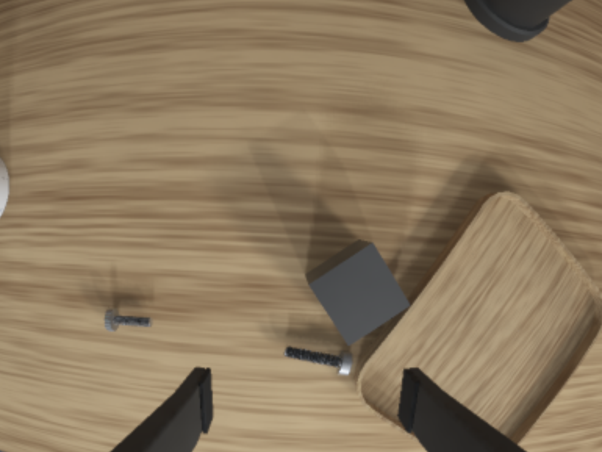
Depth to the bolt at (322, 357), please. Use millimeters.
276 mm.

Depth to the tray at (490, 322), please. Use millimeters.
290 mm.

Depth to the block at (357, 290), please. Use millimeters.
239 mm.

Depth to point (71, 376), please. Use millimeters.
280 mm.

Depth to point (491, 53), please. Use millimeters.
292 mm.

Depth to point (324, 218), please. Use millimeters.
287 mm.

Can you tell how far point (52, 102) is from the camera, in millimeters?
278 mm.

